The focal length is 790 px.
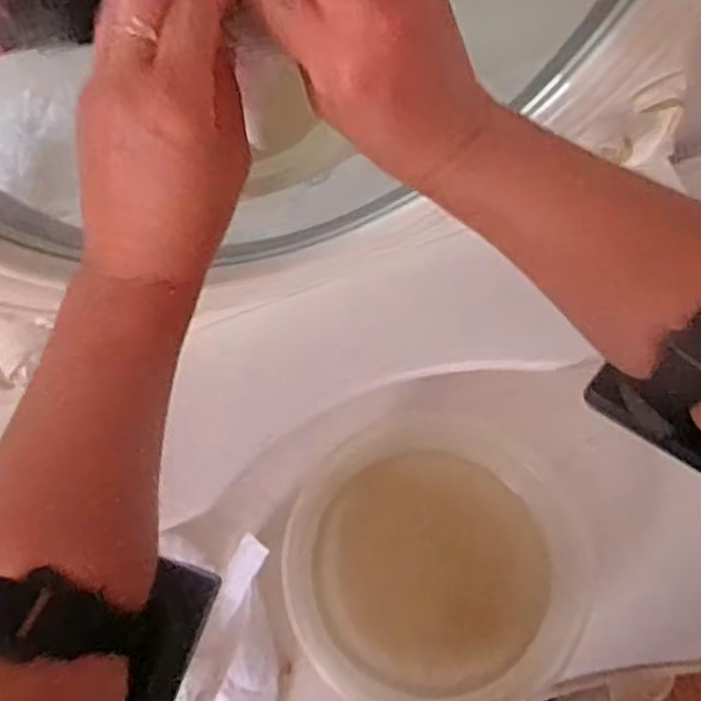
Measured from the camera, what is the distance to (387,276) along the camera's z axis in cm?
72.7

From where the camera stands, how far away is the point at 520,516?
749 millimetres

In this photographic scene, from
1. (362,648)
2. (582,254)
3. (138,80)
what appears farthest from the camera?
(362,648)

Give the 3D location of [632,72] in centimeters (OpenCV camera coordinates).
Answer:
(19.5, -19.2, 54.6)

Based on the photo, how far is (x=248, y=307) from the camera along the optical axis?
0.73m

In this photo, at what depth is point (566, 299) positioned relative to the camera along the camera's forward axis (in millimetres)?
336

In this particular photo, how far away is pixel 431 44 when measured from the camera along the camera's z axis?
0.32 meters

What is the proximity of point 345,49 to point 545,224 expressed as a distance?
0.11 metres

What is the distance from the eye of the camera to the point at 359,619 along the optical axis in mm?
715

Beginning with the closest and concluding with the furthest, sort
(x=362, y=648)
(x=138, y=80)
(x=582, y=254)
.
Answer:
(x=138, y=80), (x=582, y=254), (x=362, y=648)

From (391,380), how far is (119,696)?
1.568 ft

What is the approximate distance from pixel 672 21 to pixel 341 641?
55.3 cm

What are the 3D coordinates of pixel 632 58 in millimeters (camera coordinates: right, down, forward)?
(189, -195, 529)

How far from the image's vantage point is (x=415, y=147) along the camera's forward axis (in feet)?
1.07

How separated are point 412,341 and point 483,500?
16.7cm

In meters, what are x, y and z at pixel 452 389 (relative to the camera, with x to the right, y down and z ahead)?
(0.096, 0.036, 0.738)

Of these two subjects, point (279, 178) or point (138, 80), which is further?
point (279, 178)

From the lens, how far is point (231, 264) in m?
0.72

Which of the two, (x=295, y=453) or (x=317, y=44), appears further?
(x=295, y=453)

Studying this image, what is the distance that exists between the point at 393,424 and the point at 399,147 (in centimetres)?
44.7

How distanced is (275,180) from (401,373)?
22.1 centimetres

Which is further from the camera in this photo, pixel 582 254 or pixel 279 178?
pixel 279 178

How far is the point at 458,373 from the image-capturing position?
0.73 metres
